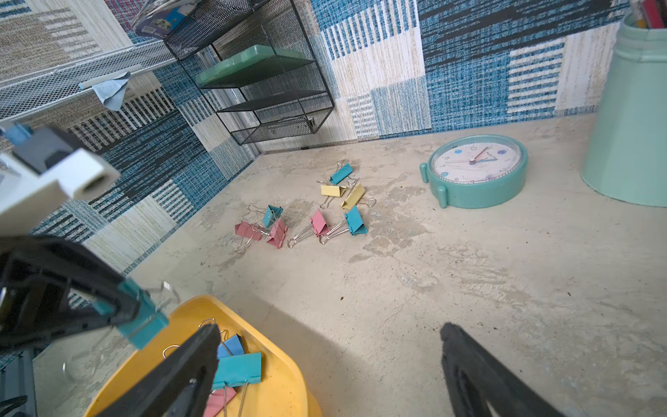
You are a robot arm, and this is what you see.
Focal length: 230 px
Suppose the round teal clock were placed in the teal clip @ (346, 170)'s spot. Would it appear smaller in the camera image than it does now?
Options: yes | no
yes
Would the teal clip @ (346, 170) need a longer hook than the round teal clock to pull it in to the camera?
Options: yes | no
yes
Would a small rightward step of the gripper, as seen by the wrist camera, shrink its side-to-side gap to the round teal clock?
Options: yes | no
yes
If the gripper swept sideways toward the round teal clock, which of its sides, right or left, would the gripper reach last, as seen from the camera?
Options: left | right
right
